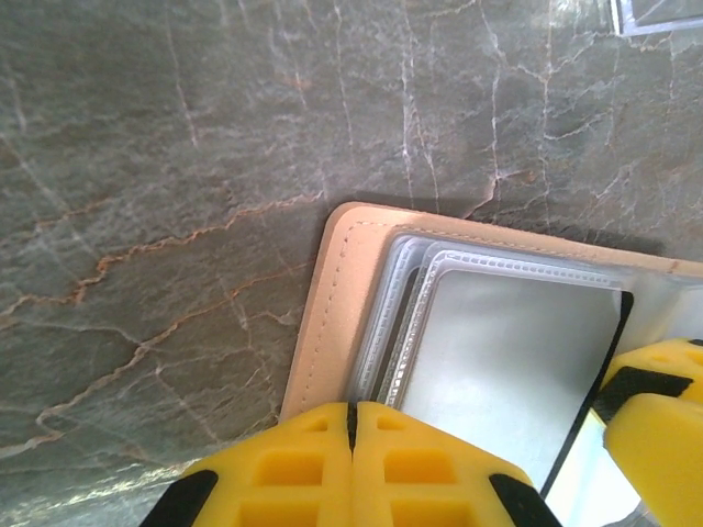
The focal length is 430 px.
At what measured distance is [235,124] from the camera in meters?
0.064

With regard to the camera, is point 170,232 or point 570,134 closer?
point 170,232

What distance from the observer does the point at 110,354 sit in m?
0.069

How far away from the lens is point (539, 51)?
0.086 m

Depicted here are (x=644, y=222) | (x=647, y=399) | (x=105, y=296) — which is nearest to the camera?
(x=105, y=296)

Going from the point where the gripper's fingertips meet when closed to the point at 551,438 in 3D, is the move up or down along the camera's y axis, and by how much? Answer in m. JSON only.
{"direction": "down", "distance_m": 0.020}

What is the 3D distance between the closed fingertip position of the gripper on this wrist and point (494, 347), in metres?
0.040

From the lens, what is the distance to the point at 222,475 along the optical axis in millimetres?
62

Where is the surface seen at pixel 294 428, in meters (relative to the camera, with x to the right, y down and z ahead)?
(-0.009, 0.029, 0.077)

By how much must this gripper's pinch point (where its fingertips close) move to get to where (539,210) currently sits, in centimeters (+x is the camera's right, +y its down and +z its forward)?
(4.6, -4.8, 1.1)

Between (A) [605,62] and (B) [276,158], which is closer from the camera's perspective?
(B) [276,158]

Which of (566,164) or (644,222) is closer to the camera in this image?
(566,164)

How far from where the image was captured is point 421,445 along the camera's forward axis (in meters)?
0.071

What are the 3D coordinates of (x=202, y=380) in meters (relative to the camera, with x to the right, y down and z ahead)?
(-0.026, 0.021, 0.079)

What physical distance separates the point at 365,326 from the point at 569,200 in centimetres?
6.4

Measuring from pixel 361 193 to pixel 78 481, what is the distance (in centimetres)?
7.2

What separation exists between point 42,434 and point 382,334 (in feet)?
0.203

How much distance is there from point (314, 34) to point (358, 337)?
5.5 centimetres

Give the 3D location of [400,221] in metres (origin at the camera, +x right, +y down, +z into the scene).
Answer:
(0.010, -0.008, 0.083)

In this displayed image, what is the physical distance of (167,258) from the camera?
0.068 metres

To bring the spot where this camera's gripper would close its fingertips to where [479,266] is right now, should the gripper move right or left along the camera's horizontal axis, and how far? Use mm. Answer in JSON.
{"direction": "right", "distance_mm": 28}

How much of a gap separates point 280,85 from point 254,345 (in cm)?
4.6

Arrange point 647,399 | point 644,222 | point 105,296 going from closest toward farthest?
point 105,296 < point 647,399 < point 644,222

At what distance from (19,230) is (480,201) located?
82mm

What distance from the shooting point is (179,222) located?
6.6cm

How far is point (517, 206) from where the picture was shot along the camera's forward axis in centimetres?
10.1

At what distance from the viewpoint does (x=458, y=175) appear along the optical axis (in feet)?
0.290
